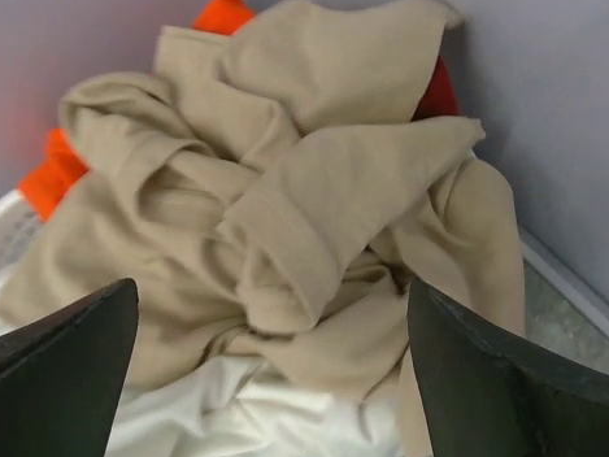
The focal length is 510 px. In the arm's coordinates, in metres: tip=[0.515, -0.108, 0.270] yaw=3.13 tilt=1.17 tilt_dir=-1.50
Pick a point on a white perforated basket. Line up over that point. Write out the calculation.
White perforated basket: at (1, 233)
Where the gripper would land: (326, 330)
Gap right in the image ≈ -0.244 m
Gap up in the image ≈ 0.078 m
Image right, in the arm's axes = (cos(yaw), sin(yaw)) = (cos(3.13), sin(3.13)) = (-1.000, 0.012)
Image up, in the arm's axes = (-sin(yaw), cos(yaw)) = (-0.012, -1.000)
Move = gap right × image right + gap up × image up = -0.244 × (-1.000, 0.012) + 0.078 × (-0.012, -1.000) = (0.243, -0.081) m
Target = tip + move = (0.515, -0.108) + (0.243, -0.081) = (0.758, -0.189) m
Length of the move = √(0.243² + (-0.081)²) = 0.256 m
Lined up already (within 0.02 m)? 0.256 ≥ 0.02, so no
